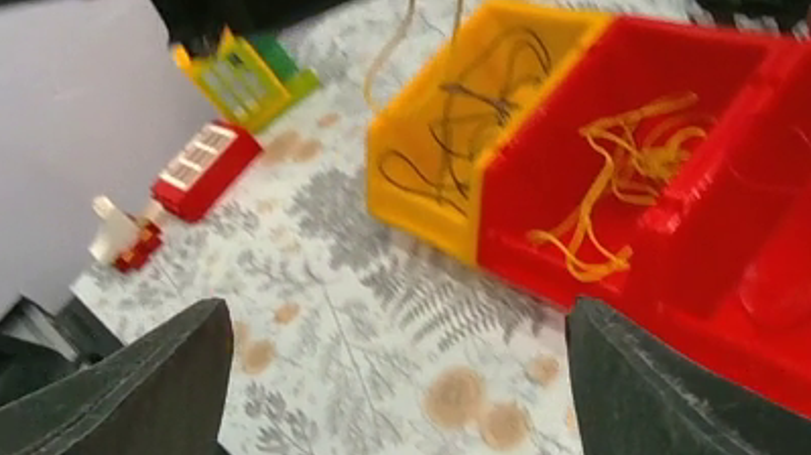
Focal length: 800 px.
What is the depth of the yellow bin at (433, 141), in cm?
56.2
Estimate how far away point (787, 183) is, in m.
0.43
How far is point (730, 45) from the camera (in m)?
0.45
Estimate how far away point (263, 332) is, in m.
0.60
